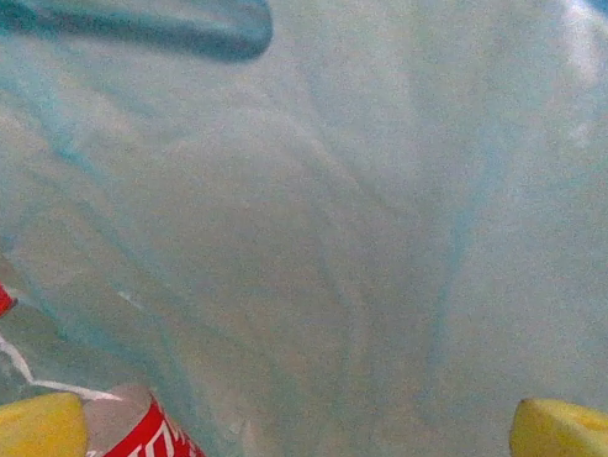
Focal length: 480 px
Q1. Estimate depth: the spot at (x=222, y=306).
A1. 203mm or so.

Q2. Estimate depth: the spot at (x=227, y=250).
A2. 183mm or so.

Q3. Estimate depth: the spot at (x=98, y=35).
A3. 124mm or so.

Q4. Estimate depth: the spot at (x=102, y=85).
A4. 136mm or so.

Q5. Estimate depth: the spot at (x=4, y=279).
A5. 180mm or so.

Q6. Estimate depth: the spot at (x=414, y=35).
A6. 114mm or so.

